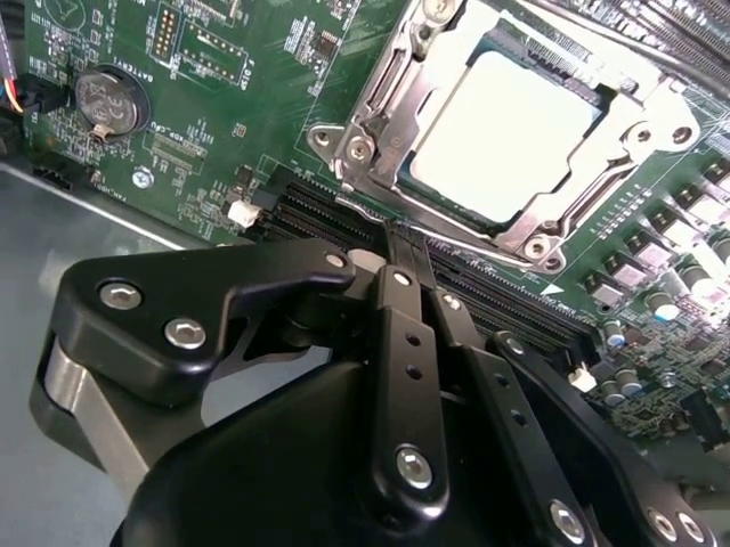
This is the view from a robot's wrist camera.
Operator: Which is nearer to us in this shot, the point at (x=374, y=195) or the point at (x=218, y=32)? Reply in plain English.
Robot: The point at (x=218, y=32), I think.
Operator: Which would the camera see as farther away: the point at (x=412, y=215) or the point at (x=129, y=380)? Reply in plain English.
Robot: My answer is the point at (x=412, y=215).
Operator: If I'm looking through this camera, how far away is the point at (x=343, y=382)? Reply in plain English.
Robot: About 86 millimetres.
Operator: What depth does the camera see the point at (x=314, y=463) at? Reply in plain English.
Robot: About 68 millimetres.
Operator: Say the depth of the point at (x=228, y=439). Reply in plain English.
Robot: Close to 66 millimetres.
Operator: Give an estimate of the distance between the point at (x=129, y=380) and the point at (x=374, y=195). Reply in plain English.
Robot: 102 millimetres or so.
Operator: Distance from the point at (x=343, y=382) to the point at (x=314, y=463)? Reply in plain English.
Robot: approx 20 millimetres
